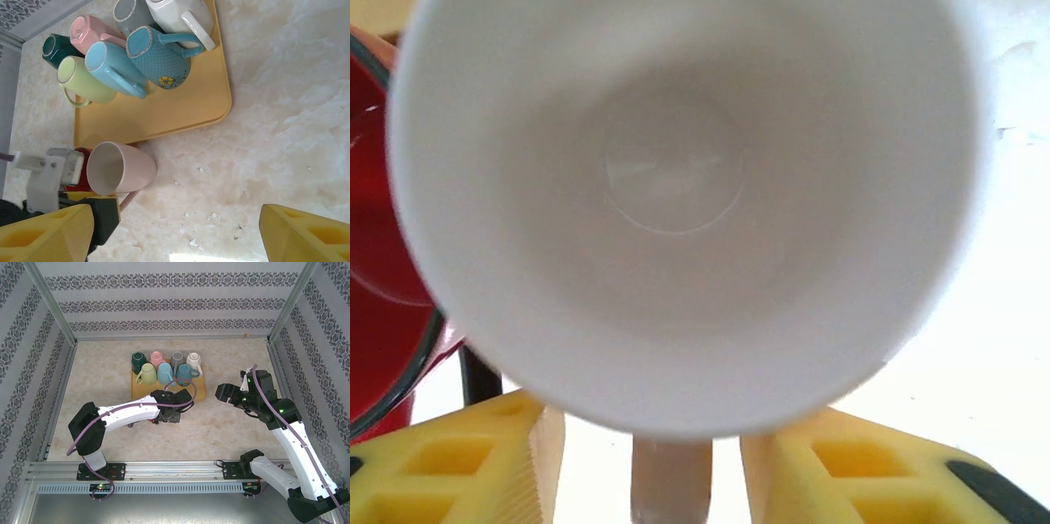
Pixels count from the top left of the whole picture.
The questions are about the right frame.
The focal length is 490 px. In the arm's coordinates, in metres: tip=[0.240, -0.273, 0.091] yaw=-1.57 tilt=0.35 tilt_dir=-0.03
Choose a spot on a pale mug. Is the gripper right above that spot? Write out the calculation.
Pale mug: at (682, 166)
Where the gripper would land: (649, 305)
Offset right in the image: about 0.010 m
Offset up in the image: about 0.048 m
Image right, in the arm's axes = (cos(yaw), sin(yaw)) = (cos(-1.57), sin(-1.57)) = (0.001, -1.000)
Image up, in the arm's axes = (-sin(yaw), cos(yaw)) = (1.000, 0.001)
Move = offset right * image right + offset up * image up = 0.010 * (0.001, -1.000) + 0.048 * (1.000, 0.001) = (0.048, -0.010) m
Goal = tip + move = (0.240, -0.273) + (0.048, -0.010) = (0.288, -0.283) m
Distance to move = sqrt(0.048^2 + (-0.010)^2) = 0.049 m
Lined up (within 0.02 m)? 0.049 >= 0.02, so no
